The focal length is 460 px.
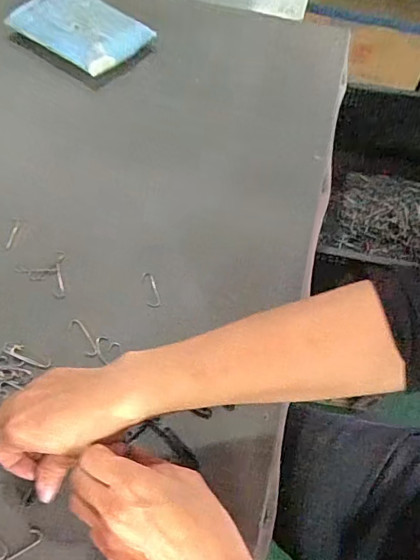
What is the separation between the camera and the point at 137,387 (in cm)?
28.9

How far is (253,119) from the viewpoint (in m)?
0.721

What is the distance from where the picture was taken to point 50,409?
29.2cm

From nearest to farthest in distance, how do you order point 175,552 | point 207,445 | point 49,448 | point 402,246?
point 175,552 → point 49,448 → point 207,445 → point 402,246

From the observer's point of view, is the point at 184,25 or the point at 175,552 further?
the point at 184,25

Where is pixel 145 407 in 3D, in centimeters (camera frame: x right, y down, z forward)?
(-4.3, 8.5, 28.9)

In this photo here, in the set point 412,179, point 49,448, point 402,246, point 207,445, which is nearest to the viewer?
point 49,448

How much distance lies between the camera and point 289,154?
0.751m

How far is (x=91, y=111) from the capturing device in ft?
1.978

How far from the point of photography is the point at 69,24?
2.092 feet

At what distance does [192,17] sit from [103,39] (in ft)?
0.537

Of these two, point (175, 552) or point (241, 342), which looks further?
point (241, 342)

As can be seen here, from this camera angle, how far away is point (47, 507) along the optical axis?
12.76 inches

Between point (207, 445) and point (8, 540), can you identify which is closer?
point (8, 540)

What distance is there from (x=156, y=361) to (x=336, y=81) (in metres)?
0.561

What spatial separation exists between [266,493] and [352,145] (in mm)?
644

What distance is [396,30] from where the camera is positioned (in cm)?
163.5

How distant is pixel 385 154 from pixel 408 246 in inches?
7.65

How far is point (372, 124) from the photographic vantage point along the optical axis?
80.9 centimetres

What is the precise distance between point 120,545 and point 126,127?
482 mm

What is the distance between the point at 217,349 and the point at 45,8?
0.580 meters

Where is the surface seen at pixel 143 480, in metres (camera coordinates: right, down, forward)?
(-0.041, 0.122, 0.261)

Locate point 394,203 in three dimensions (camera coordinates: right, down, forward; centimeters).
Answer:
(27.7, -10.6, 76.1)
